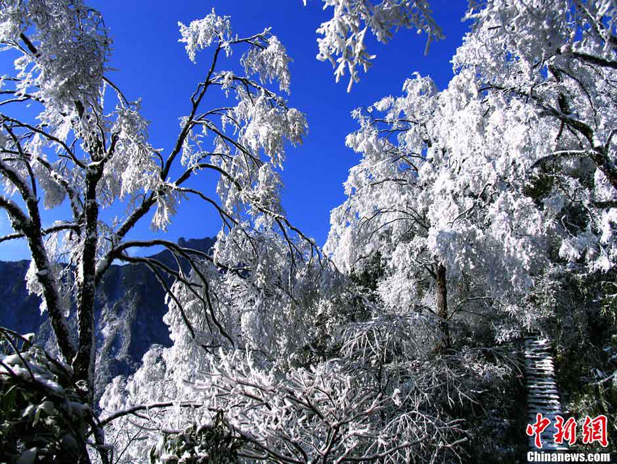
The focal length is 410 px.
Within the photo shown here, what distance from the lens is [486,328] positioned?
11.1m

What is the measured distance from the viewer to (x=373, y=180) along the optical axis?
10695mm

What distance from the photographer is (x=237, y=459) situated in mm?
2389

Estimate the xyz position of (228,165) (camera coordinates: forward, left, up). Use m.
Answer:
(6.49, 1.27, 1.06)

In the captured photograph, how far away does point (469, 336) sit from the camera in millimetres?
11258

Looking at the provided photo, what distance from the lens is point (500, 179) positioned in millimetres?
6789

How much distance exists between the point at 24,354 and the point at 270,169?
3.93 metres

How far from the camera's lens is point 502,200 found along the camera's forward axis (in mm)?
6613

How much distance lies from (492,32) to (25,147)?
674 cm

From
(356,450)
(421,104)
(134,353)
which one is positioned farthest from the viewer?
(134,353)

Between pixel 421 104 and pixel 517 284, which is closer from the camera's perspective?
pixel 517 284

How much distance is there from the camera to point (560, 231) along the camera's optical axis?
7781 mm

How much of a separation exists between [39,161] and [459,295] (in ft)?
29.4

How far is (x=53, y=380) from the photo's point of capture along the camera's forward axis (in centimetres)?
218

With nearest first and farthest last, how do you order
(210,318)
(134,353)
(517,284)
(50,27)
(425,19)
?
1. (425,19)
2. (50,27)
3. (210,318)
4. (517,284)
5. (134,353)

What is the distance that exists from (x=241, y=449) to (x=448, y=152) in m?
7.21

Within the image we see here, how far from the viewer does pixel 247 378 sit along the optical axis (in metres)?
3.02

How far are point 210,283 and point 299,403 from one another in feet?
9.76

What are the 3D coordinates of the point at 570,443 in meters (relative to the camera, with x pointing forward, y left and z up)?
(7.18, -4.59, -3.71)

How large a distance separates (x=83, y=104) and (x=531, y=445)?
945 centimetres

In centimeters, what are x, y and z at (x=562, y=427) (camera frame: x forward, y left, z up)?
(764, -474, -364)

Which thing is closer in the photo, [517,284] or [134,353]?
[517,284]

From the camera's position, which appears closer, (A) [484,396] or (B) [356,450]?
(B) [356,450]
